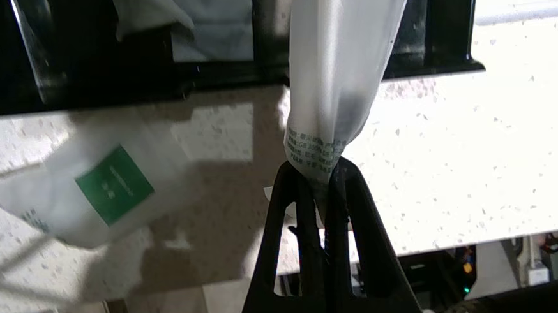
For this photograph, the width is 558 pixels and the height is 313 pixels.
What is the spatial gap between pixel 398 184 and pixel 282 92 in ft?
0.280

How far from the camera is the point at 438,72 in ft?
0.582

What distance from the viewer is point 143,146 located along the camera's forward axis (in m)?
0.210

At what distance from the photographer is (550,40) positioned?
22.5 cm

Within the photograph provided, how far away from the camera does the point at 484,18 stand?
0.222 metres

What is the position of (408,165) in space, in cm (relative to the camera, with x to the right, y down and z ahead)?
(7.4, 0.5, 23.6)

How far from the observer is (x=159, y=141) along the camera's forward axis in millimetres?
217

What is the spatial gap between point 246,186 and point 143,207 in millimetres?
56

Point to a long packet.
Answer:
(343, 50)

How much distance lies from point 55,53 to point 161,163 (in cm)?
7.1

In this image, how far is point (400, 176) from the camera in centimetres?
23.8

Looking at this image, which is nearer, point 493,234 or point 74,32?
point 74,32

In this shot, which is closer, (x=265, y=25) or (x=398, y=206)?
(x=265, y=25)

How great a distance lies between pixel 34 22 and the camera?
0.198m

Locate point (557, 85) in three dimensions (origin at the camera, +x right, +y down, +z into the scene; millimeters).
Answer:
(155, -39, 231)

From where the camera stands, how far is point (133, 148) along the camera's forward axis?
0.677 ft

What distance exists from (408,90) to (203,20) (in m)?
0.111
